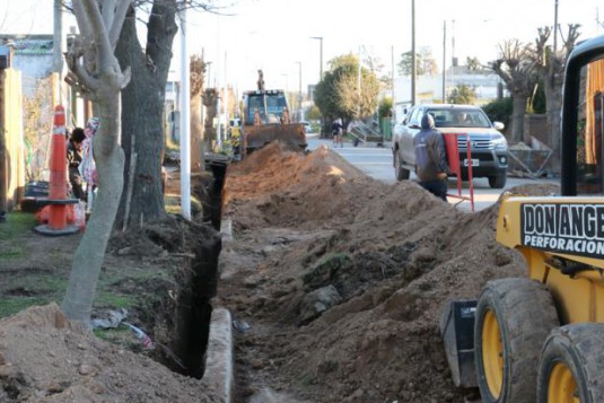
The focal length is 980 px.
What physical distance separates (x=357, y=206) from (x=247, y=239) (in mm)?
3238

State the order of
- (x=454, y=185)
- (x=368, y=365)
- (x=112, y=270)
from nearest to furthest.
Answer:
(x=368, y=365)
(x=112, y=270)
(x=454, y=185)

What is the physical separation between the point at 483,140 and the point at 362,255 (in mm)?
11093

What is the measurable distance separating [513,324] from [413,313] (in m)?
2.69

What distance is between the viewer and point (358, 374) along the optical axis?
7617mm

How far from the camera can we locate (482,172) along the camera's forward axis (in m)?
22.0

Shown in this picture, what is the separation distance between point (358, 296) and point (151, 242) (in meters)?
4.18

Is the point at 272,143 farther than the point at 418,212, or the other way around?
the point at 272,143

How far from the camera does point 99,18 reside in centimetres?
651

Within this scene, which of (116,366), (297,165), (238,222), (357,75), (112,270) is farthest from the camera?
(357,75)

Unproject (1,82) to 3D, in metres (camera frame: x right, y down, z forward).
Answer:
(-4.63, -1.83, 15.45)

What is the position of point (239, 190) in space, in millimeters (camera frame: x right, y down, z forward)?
(-1640, -299, 26136)

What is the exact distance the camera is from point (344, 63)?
78.1 metres

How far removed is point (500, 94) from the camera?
162 feet

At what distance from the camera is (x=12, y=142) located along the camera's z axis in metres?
16.4

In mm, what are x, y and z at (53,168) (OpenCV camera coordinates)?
(-3445, -455, 13851)

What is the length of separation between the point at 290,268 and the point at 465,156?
349 inches

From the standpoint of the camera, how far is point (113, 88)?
269 inches

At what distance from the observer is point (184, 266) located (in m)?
12.8

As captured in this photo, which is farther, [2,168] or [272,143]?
[272,143]

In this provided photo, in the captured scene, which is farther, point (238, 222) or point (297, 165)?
point (297, 165)

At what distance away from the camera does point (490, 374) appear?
21.1 feet

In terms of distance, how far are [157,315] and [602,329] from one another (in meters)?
6.04
